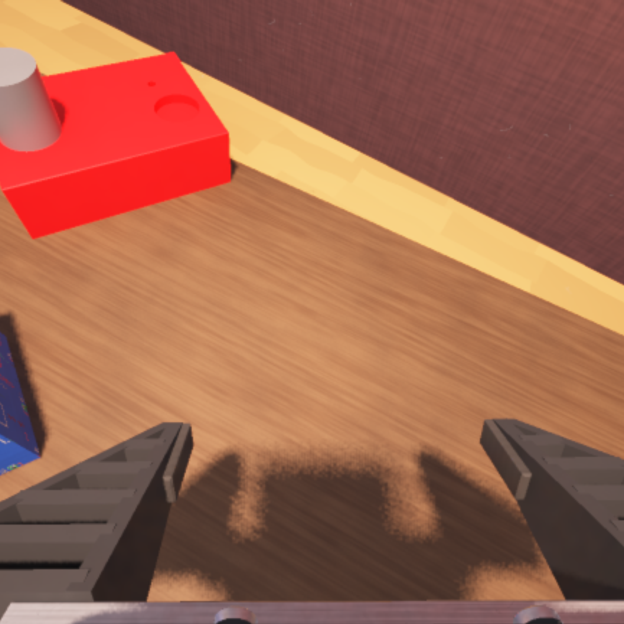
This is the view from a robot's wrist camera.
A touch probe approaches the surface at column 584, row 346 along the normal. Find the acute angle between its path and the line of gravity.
0 deg
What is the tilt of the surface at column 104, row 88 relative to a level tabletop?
0 deg
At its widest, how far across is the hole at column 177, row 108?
3 centimeters
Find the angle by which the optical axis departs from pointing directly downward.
34 deg
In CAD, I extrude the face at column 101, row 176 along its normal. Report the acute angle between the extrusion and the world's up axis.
90 deg
